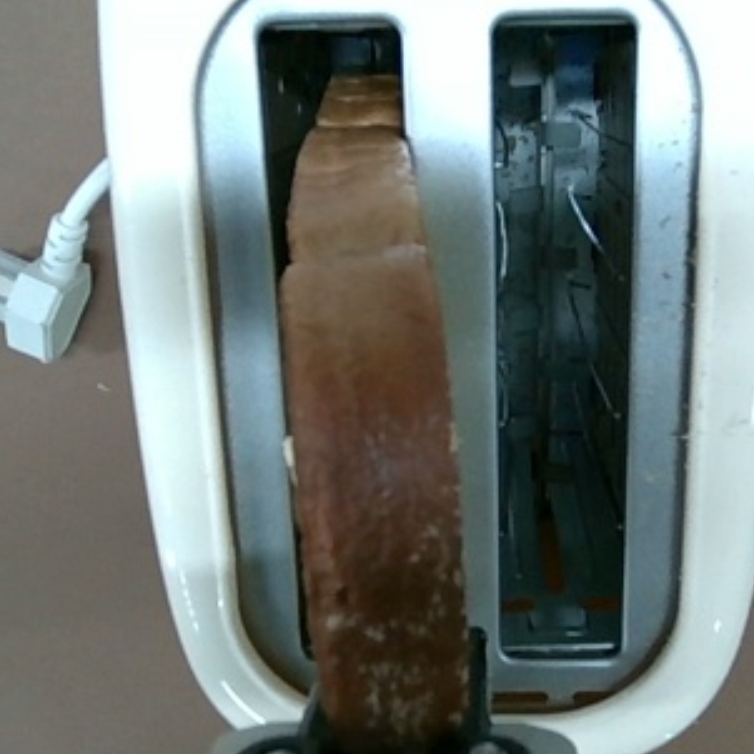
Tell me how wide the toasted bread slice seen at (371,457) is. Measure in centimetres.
That'd be about 1.9 cm.
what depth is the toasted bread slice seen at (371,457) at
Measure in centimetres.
Estimated at 11.4 cm.
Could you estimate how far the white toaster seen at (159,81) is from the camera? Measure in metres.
Around 0.168 m.
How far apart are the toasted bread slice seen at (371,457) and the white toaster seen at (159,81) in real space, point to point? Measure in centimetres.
About 9.0 cm.
